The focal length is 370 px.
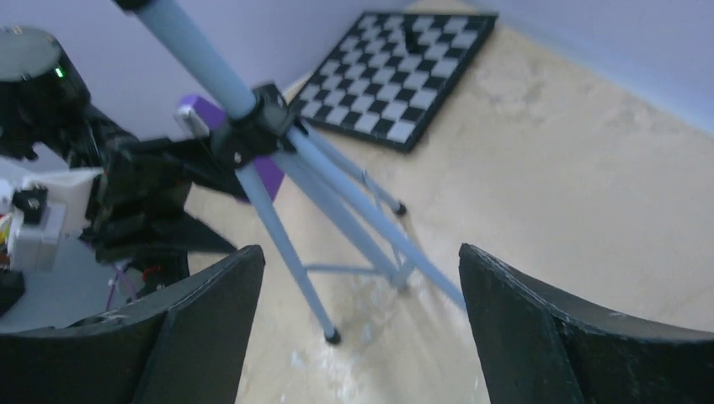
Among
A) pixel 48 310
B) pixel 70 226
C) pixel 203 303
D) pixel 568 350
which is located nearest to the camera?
pixel 568 350

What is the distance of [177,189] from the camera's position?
348mm

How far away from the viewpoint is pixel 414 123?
0.579 meters

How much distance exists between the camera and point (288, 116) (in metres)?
0.220

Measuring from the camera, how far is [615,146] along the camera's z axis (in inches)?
17.93

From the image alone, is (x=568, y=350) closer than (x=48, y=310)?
Yes

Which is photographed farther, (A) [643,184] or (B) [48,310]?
(B) [48,310]

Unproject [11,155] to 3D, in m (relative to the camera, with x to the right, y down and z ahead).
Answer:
(-0.318, -0.047, 0.326)

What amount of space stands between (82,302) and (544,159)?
2.785 feet

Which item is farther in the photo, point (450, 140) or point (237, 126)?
point (450, 140)

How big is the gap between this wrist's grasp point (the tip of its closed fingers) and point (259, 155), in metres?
0.120

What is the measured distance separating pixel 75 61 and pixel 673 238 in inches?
37.57

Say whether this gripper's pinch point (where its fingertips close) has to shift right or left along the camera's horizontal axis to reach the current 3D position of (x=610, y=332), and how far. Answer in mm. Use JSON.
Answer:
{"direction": "right", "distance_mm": 44}

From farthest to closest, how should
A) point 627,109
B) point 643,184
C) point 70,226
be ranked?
point 627,109 → point 643,184 → point 70,226

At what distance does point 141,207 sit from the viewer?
1.099 ft

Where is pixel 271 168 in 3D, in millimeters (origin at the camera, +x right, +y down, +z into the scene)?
(-161, -67, 639)

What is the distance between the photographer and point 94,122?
0.323 meters

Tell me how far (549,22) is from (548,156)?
0.851 ft

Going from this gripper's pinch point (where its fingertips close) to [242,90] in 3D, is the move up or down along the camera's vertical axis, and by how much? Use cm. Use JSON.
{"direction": "up", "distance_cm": 9.3}

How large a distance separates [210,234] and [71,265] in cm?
60.7

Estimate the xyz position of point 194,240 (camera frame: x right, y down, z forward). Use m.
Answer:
(-0.173, 0.034, 0.370)

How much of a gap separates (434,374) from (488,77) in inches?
18.27

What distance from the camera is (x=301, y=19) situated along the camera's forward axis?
2.561 ft

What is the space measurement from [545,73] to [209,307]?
1.994 feet

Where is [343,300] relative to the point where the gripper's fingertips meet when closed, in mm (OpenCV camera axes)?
(-26, 99, 343)

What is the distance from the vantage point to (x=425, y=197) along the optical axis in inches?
20.71

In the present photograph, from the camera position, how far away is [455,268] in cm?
45.2
